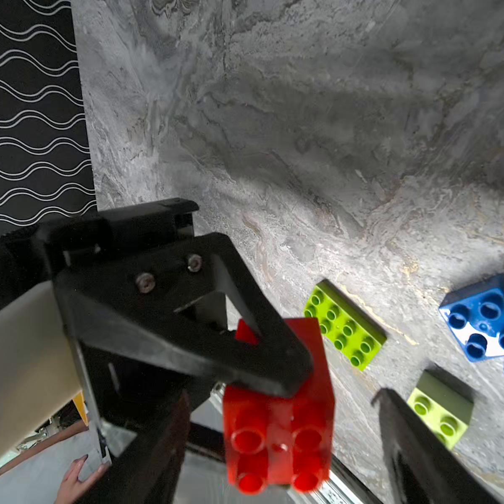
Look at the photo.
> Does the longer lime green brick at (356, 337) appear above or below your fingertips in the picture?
Above.
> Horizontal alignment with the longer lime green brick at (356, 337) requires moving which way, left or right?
Right.
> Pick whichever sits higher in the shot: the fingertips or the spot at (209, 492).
The fingertips.
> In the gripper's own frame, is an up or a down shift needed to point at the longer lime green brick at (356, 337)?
Down.
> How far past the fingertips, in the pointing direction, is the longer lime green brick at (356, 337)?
~98 millimeters.
